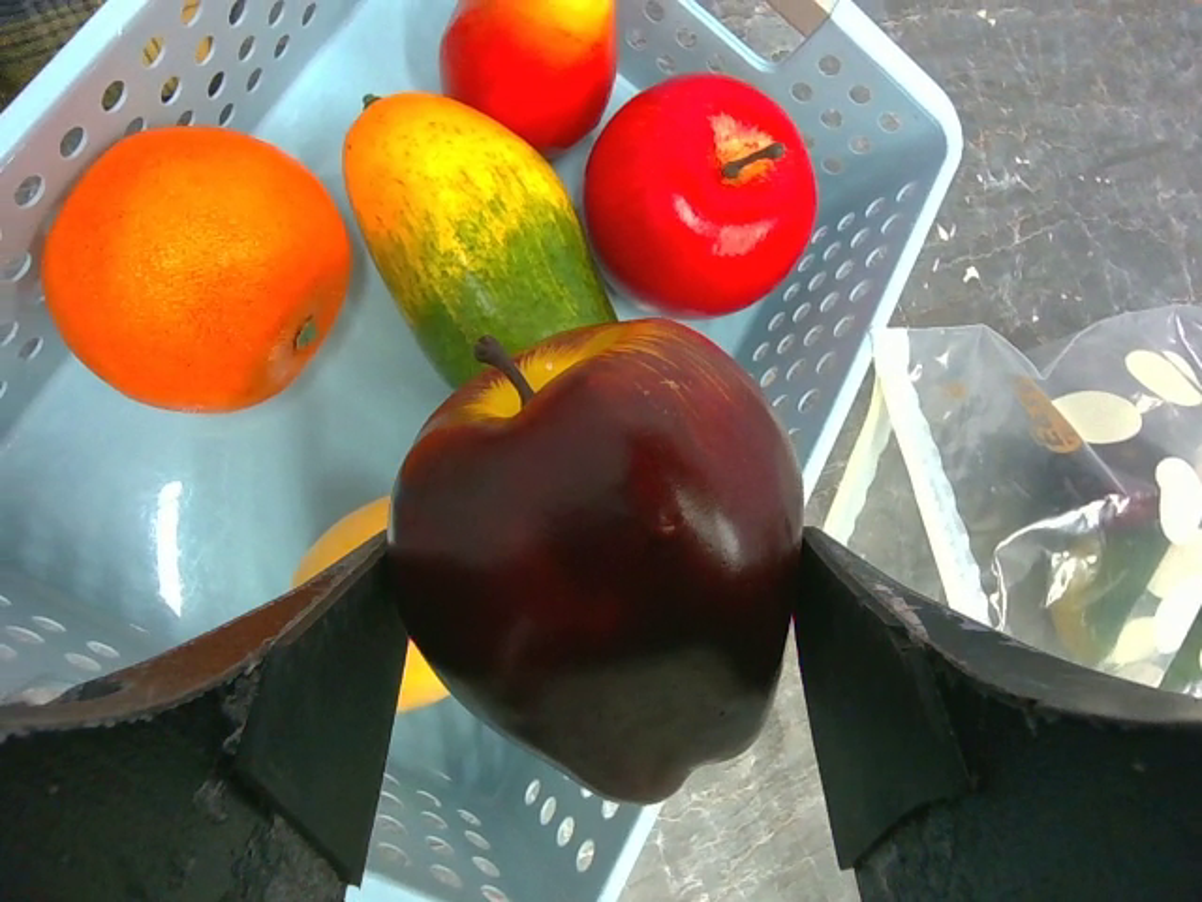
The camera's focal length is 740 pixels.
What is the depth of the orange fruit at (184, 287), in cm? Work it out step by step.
Physical size ~ 7.2 cm
Opposite edges: (128, 393), (263, 142)
Apparent size = sqrt((263 - 128)**2 + (393 - 142)**2) = 285 px
Depth = focal length * physical size / apparent size = 740 * 7.2 / 285 = 18.7 cm
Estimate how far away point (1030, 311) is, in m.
0.37
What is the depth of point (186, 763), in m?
0.07
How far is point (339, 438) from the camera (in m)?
0.24
